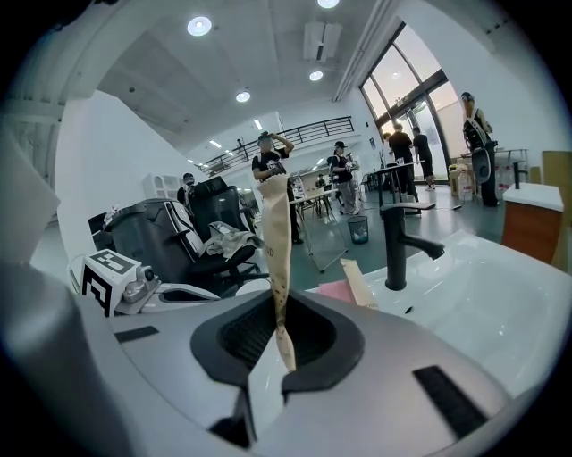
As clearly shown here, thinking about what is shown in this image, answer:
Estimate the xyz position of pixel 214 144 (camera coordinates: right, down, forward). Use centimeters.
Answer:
(-306.4, -349.6, 490.9)

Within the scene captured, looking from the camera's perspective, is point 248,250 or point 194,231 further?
point 194,231

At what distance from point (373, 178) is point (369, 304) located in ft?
18.329

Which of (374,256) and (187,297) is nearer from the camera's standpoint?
(187,297)

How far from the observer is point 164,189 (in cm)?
194.5

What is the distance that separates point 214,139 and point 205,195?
5373mm

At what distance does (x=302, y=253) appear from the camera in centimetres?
163.8

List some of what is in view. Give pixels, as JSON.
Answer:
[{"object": "brown paper toothbrush packet", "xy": [279, 260]}]

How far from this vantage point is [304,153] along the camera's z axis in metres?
5.150

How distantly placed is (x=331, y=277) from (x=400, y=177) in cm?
312.3

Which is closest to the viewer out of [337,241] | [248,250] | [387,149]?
[248,250]

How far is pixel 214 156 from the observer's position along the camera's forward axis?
5173 millimetres

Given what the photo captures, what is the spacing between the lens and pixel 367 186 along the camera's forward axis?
4.644 m

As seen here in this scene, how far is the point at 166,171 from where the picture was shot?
209.6 centimetres

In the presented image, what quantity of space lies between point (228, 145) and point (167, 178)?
12.916ft

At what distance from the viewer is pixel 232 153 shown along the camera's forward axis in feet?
16.973

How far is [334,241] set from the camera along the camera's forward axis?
5.445 ft

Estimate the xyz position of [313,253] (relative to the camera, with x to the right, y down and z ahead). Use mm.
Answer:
(325, 336, 1523)
